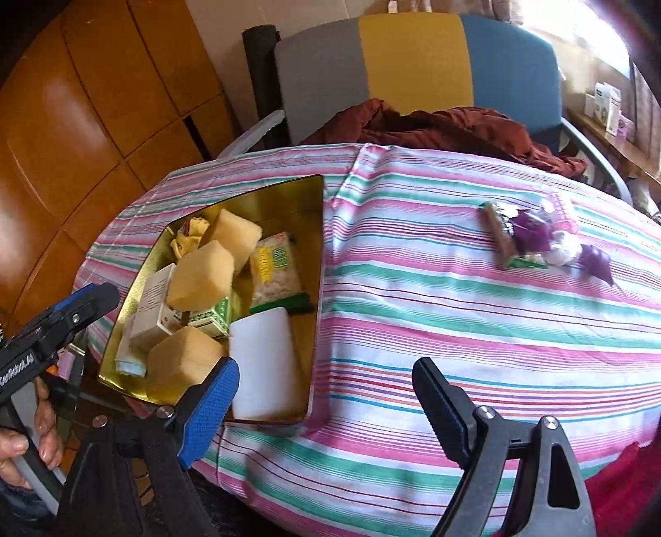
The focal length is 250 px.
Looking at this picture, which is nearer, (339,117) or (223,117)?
(339,117)

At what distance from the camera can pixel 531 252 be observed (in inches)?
7.80

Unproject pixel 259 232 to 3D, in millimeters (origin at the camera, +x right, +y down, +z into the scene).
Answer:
(-74, -63, 276)

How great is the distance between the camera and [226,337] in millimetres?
240

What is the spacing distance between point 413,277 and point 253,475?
0.234 meters

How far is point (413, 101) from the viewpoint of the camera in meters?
0.677

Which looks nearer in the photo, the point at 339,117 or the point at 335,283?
the point at 335,283

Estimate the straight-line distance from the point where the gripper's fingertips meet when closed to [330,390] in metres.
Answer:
0.075

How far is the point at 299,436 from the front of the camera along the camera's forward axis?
0.174 m

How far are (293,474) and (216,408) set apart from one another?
119mm

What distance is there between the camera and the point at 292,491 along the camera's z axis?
0.486 ft

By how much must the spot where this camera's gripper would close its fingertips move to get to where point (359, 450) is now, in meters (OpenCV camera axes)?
(0.024, 0.081, 0.026)

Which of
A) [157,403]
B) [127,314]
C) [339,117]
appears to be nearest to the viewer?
[157,403]

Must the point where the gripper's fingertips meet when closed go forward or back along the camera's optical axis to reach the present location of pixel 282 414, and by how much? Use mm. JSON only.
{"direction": "forward", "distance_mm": 36}

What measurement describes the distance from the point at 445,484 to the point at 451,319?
0.459 feet

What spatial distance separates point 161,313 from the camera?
0.219 m

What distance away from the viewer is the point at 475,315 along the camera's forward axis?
198 mm

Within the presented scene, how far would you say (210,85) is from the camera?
37.52 inches

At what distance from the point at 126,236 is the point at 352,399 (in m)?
0.711

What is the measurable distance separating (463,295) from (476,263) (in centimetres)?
4.6

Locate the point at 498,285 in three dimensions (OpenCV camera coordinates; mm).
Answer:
(172, -3, 209)

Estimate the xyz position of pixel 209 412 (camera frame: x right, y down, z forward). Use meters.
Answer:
(-0.043, 0.047, 0.080)

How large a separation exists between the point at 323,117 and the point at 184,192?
63.8 cm

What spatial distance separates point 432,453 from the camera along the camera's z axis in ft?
0.467

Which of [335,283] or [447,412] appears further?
[335,283]

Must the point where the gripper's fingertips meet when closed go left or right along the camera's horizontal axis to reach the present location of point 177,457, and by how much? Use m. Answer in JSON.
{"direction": "left", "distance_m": 0.043}

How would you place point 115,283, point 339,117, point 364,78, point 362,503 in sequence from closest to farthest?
point 362,503 → point 115,283 → point 339,117 → point 364,78
